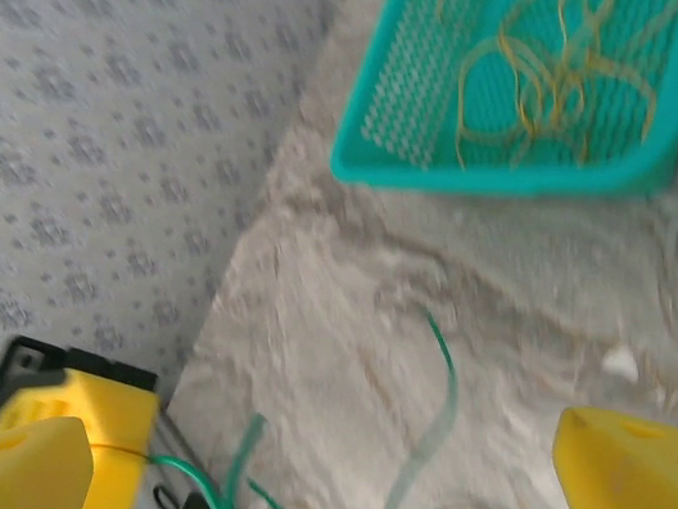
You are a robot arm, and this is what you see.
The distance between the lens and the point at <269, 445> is 52.7 centimeters.
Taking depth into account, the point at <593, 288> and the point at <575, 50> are 19.8 centimeters apart.
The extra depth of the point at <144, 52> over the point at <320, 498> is 19.8 centimeters.
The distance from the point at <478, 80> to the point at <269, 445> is 42.2 centimeters.
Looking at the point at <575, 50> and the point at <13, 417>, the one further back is the point at <575, 50>.
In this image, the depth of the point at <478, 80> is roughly 47.6 centimeters.
